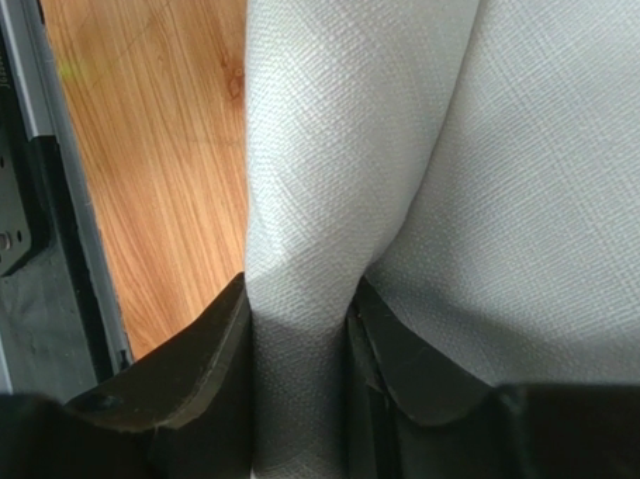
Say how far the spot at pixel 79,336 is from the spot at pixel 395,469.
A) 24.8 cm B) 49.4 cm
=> A
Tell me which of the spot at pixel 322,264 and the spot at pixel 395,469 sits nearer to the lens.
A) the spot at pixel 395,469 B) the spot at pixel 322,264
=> A
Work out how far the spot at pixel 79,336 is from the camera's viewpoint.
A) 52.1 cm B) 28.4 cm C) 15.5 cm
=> B
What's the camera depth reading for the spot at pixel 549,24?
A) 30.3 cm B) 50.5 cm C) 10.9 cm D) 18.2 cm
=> C
